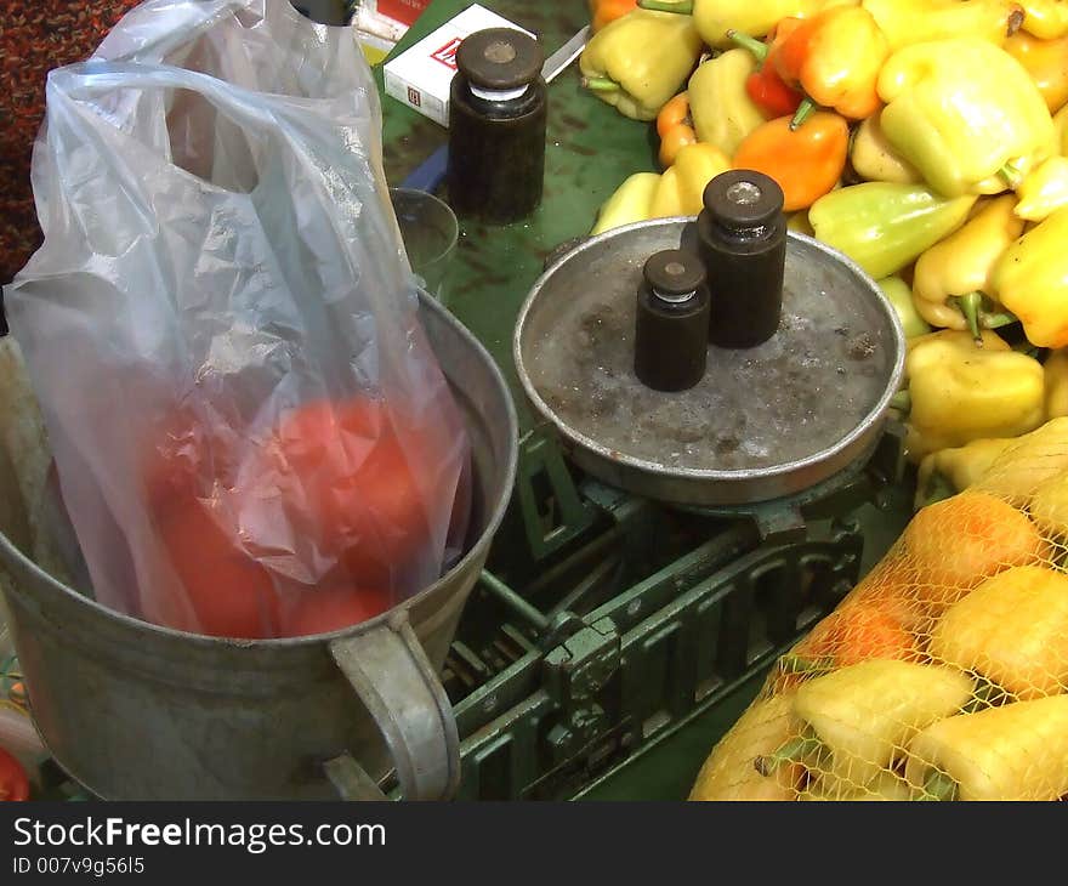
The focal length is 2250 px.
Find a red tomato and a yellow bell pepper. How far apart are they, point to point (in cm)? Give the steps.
Red tomato: pixel (351, 486), depth: about 108.6 cm
Yellow bell pepper: pixel (865, 717), depth: about 109.2 cm
Gap in the image plane: about 27.4 cm
Depth gap = 109.2 - 108.6 = 0.6 cm
Total distance = sqrt(gap in the image plane^2 + depth gap^2) = sqrt(27.4^2 + 0.6^2) = 27.4 cm
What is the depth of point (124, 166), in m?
1.024
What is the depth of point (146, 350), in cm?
104.9
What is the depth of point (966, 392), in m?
1.350
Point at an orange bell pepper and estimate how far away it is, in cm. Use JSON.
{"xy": [967, 545], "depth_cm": 118.3}
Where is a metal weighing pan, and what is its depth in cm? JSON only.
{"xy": [739, 390], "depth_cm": 130.4}
